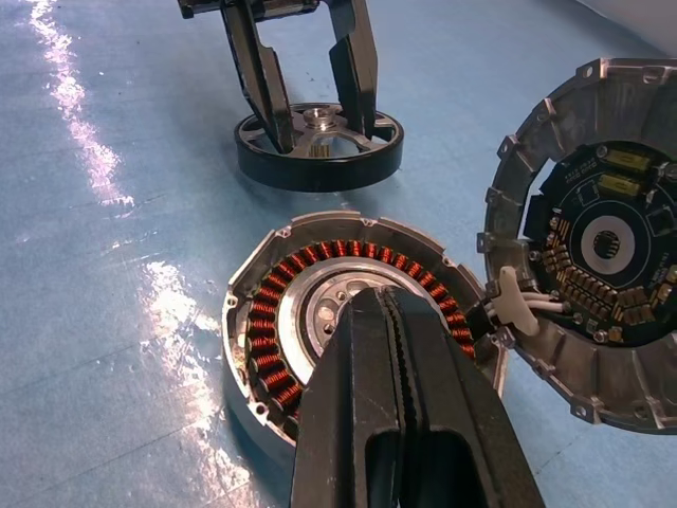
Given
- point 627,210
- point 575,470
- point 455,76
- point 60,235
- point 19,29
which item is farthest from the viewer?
point 455,76

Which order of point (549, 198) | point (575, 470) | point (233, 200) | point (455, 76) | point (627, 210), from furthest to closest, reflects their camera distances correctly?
point (455, 76), point (233, 200), point (575, 470), point (549, 198), point (627, 210)

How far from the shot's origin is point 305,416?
6.6cm

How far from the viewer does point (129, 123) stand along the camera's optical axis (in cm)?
24.0

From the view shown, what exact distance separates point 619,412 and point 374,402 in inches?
3.13

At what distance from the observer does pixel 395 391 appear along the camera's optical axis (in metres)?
0.066

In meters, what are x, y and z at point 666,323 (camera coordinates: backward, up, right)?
(-0.095, -0.016, 0.078)

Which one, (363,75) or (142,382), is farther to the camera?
(363,75)

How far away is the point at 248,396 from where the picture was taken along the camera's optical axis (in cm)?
11.1

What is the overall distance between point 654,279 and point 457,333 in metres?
0.063

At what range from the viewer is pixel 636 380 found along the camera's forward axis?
0.100 meters

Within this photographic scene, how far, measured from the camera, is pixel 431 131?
0.973 feet

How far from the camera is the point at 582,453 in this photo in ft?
0.532

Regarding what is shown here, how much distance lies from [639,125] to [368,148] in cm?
12.1

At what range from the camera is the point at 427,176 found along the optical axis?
26.1 centimetres

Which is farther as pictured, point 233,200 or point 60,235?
point 233,200

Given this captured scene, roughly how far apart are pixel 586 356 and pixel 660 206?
0.142 feet

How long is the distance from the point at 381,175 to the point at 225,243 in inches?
3.26

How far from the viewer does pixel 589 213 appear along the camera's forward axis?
116 mm

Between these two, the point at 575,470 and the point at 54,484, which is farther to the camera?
the point at 575,470

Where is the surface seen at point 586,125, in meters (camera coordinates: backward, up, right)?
(-0.112, 0.035, 0.069)

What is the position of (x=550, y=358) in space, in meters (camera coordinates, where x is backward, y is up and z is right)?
(-0.126, -0.031, 0.066)

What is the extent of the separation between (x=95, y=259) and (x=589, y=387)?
7.33 inches
